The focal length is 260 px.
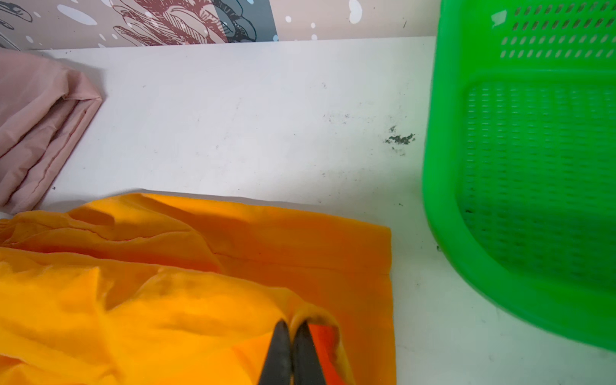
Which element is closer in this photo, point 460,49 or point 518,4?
point 460,49

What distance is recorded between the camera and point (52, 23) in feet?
1.444

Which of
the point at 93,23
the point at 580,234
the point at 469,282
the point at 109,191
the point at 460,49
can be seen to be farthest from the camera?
the point at 93,23

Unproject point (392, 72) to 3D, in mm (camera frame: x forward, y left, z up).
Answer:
(307, -98, 133)

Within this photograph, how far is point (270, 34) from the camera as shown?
0.375m

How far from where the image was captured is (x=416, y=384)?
0.199m

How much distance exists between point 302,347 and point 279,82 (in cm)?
31.4

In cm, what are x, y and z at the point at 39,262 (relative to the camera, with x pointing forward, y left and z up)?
(18.3, 20.5, -5.0)

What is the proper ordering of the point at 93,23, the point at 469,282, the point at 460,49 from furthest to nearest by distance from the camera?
the point at 93,23 → the point at 460,49 → the point at 469,282

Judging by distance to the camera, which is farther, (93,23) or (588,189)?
(93,23)

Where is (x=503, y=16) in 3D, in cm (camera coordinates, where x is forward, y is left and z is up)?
(23.7, -17.3, 14.7)

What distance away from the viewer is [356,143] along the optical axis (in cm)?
28.1

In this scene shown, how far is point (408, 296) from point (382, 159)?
0.123 metres

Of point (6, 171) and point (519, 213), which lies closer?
point (519, 213)

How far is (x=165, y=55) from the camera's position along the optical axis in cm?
40.0

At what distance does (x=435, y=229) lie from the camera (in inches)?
5.81

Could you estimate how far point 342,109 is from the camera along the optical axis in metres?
0.301

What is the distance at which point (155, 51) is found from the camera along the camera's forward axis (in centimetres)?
41.1

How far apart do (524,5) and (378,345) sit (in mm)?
293

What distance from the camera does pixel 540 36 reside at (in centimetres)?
24.4

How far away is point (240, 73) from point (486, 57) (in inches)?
11.33

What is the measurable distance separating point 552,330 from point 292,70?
12.84 inches

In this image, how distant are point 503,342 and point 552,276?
5.9cm
